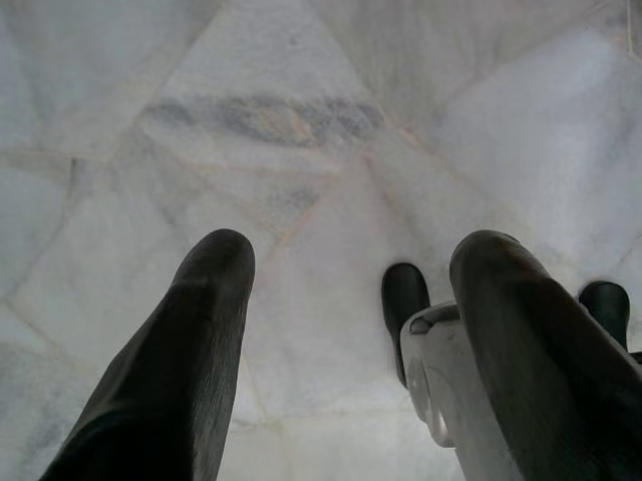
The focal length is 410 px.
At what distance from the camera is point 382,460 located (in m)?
0.63

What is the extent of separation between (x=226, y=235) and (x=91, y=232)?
26.42 inches

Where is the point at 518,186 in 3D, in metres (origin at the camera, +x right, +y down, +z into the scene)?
(0.296, -0.079, 0.606)

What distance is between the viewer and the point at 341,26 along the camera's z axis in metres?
0.63

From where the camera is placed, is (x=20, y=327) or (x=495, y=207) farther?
(x=20, y=327)

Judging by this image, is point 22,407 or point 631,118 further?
point 22,407

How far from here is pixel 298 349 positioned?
2.093ft

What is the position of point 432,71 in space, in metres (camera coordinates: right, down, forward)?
(0.171, -0.256, 0.617)

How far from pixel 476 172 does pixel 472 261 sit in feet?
1.85

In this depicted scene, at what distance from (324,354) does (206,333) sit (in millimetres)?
593

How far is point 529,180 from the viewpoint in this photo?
605 mm

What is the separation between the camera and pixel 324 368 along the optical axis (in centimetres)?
63.4

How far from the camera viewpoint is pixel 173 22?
0.65 metres

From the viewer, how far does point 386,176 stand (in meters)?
0.62

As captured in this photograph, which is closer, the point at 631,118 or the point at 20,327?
the point at 631,118

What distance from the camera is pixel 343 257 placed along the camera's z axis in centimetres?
63.0

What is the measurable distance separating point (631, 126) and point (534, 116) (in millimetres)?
141

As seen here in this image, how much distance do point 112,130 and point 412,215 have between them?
19.75 inches

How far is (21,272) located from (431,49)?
0.76 metres

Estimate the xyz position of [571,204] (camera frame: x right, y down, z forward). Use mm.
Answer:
(373, -52, 600)

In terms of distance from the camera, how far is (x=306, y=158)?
0.64m
